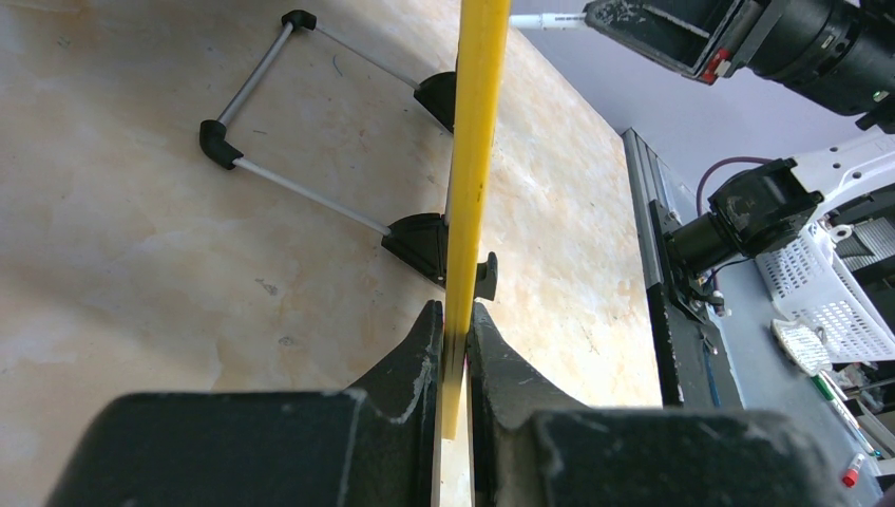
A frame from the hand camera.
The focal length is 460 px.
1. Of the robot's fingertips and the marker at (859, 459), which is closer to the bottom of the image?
The marker at (859, 459).
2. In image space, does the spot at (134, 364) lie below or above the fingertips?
Below.
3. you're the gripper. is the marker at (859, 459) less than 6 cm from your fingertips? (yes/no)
No.
